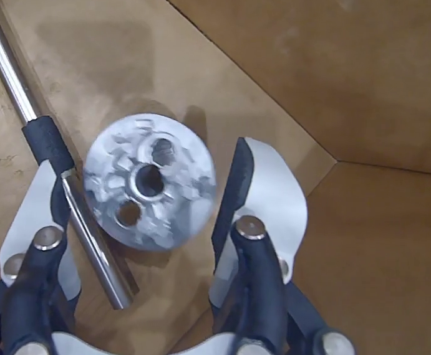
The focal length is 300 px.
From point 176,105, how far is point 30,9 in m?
0.108

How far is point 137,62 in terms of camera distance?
0.176 m

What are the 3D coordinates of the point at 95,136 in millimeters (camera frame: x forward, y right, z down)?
(178, -75, -23)

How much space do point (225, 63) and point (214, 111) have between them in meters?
0.032

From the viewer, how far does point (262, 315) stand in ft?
0.242

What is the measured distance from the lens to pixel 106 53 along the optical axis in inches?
6.71

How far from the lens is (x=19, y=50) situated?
0.514 ft

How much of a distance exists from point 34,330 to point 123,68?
5.92 inches

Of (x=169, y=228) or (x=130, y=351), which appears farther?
(x=130, y=351)

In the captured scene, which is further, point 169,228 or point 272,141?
point 272,141

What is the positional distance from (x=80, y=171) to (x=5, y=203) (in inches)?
2.03

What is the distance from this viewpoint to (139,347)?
210 millimetres

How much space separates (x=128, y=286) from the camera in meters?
0.187

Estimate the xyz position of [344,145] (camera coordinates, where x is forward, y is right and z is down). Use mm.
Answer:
(199, 77, -18)

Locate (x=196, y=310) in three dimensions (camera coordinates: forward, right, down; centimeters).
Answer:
(21.5, -1.5, 9.2)

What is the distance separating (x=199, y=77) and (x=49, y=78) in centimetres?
9.4

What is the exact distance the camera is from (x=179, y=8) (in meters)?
0.172

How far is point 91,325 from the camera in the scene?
198 mm

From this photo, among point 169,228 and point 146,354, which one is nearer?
point 169,228

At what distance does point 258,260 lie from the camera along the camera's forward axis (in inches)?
3.16

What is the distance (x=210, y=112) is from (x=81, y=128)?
0.083 meters
